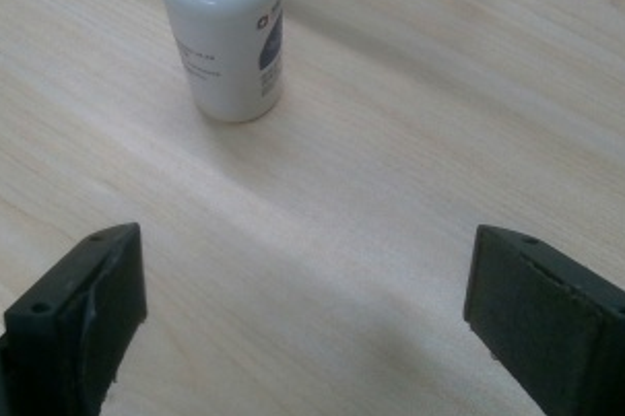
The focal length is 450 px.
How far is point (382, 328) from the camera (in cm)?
12.6
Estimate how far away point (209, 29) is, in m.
0.11
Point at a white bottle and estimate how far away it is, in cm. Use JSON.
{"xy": [223, 3], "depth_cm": 10.3}
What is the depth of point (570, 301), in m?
0.07
